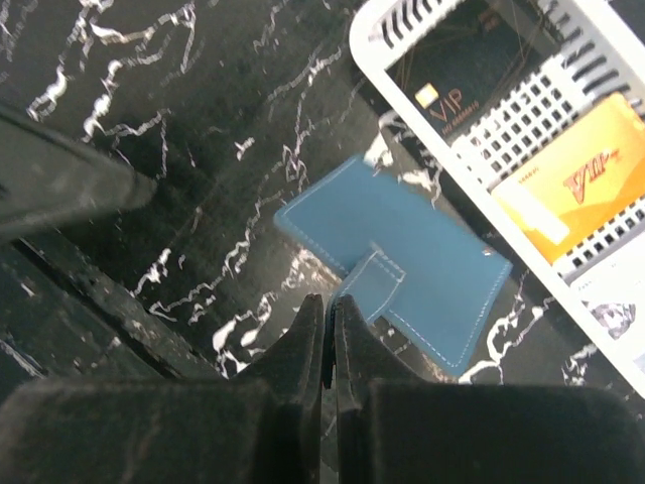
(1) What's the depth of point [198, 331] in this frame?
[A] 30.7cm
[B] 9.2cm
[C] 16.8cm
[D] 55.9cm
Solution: A
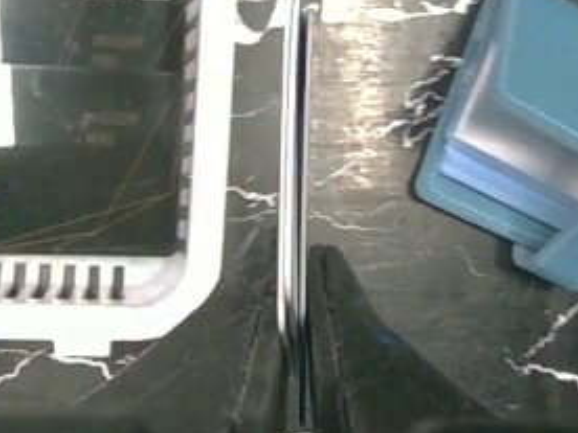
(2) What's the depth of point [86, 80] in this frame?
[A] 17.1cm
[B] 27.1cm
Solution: B
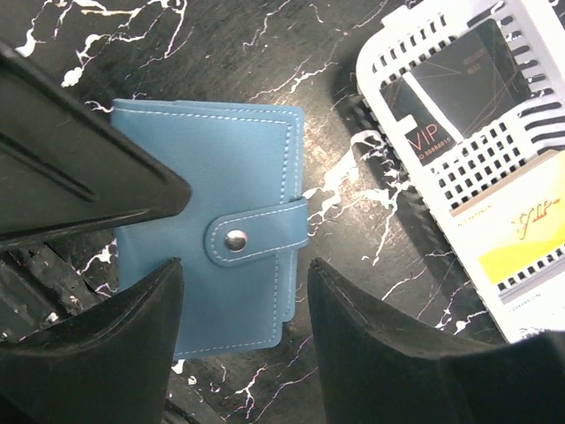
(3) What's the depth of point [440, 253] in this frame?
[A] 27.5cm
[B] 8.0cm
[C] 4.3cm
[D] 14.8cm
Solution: A
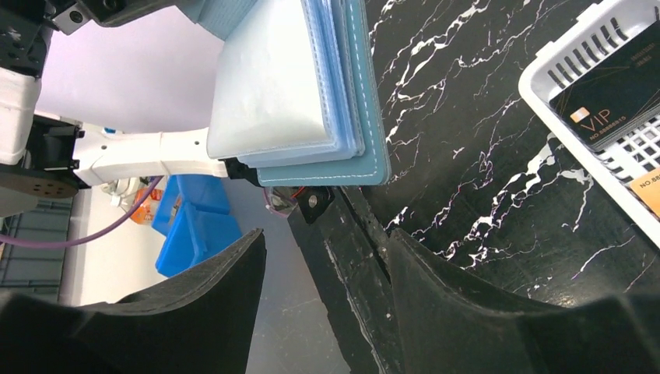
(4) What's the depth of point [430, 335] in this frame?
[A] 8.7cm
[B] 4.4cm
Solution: A
